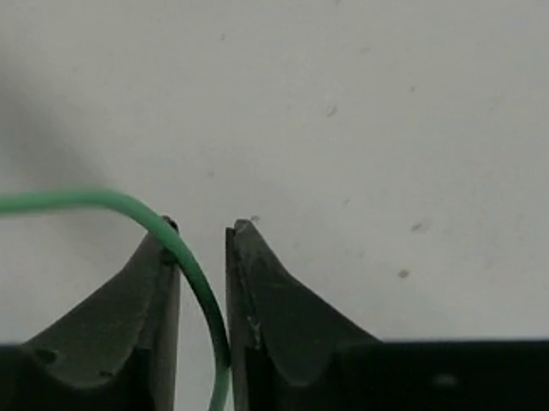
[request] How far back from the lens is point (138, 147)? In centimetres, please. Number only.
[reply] 42.5
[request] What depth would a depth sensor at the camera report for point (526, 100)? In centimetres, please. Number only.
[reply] 37.4
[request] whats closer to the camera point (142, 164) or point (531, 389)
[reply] point (531, 389)
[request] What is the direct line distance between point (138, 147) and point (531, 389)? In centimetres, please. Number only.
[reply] 40.6
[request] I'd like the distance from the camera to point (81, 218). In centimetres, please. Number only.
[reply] 41.7
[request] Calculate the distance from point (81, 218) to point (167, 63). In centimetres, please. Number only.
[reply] 12.0
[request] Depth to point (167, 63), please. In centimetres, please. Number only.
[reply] 44.4
